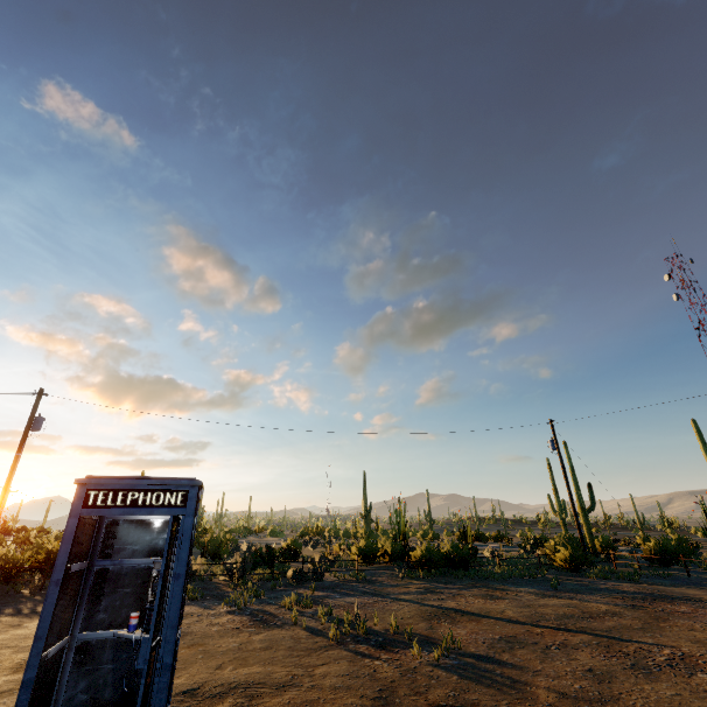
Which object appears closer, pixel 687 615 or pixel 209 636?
pixel 209 636

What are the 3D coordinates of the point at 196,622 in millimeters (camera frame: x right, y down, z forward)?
(-4277, 7381, 10178)

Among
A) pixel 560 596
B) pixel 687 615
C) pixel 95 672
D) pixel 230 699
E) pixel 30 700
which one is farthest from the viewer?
pixel 560 596

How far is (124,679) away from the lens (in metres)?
3.31

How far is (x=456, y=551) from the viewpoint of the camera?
66.6ft

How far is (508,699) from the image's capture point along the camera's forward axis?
5.62 m

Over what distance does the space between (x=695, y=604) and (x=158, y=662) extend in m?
16.9

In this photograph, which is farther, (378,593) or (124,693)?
(378,593)

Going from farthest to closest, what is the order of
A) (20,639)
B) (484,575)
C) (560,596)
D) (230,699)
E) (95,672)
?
(484,575), (560,596), (20,639), (230,699), (95,672)

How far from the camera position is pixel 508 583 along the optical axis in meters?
16.5

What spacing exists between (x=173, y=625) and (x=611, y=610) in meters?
13.7

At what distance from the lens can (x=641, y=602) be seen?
12.8 metres

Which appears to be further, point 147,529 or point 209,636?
point 209,636

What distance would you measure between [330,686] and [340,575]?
42.7ft

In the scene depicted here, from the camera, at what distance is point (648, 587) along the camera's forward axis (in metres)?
16.0

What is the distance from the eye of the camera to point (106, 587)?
147 inches

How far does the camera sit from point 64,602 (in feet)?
10.7

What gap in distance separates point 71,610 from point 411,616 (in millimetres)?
9910

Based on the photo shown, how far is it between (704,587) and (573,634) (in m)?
12.6

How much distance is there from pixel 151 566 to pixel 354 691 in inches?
165

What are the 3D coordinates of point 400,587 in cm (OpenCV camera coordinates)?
(198, 998, 1590)

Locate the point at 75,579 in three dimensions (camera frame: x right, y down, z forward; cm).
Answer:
(-257, 211, 343)

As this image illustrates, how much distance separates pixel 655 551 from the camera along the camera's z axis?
77.0ft
